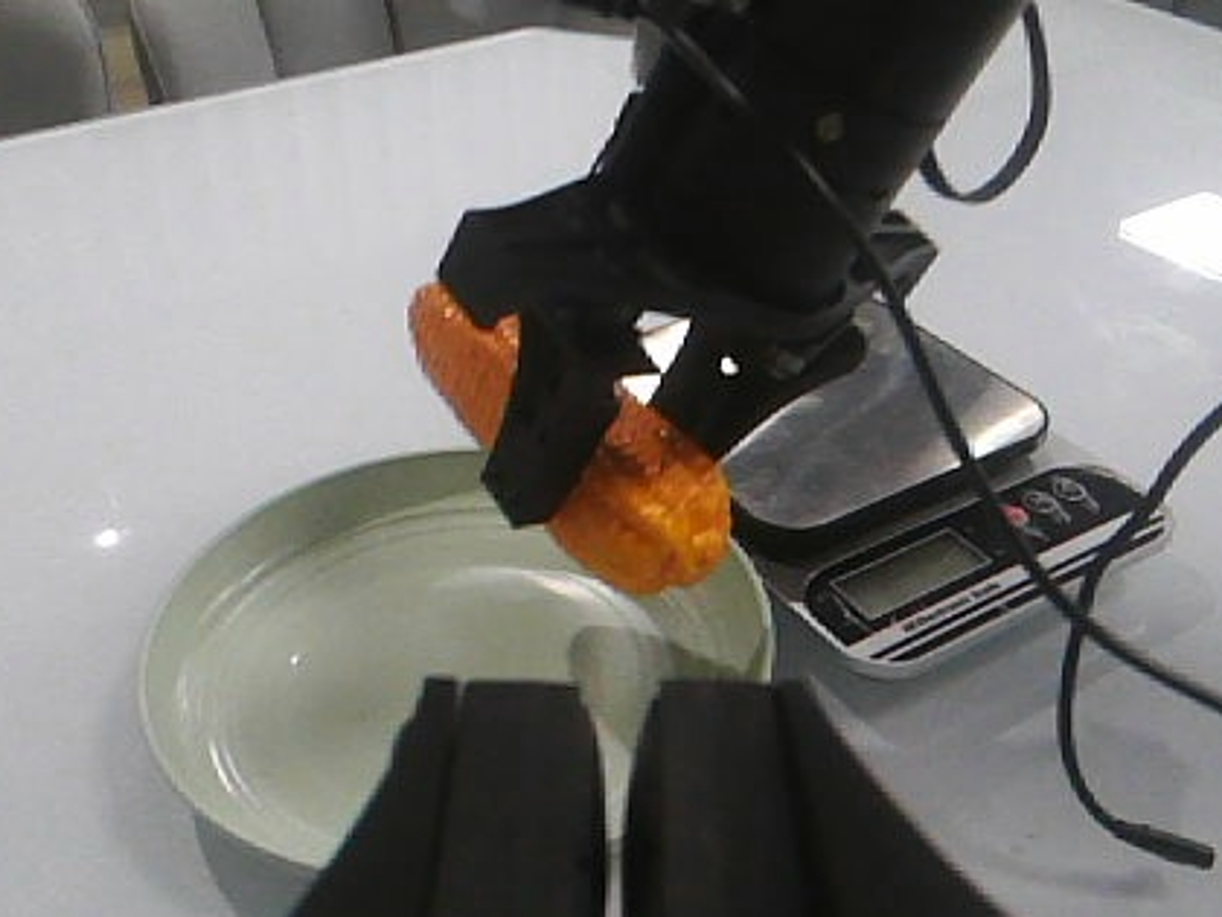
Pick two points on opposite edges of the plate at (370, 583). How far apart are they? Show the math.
Physical size ≈ 19.5 cm
Edge pixels: (141, 693), (763, 602)
Size in the image = √((763 − 141)² + (693 − 602)²) = 629 px
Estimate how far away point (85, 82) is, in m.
1.034
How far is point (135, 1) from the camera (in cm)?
105.8
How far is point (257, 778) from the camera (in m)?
0.424
